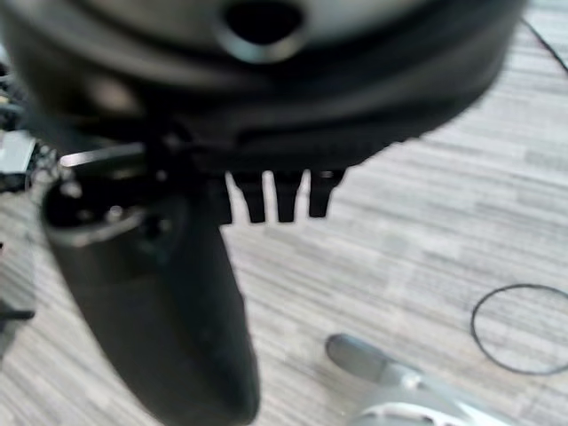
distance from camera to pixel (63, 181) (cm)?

6 centimeters

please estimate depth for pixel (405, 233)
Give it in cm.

60 centimeters

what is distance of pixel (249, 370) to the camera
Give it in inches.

4 inches

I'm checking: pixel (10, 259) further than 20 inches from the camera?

yes

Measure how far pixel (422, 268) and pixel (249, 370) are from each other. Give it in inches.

23 inches

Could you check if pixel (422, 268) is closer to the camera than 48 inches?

yes

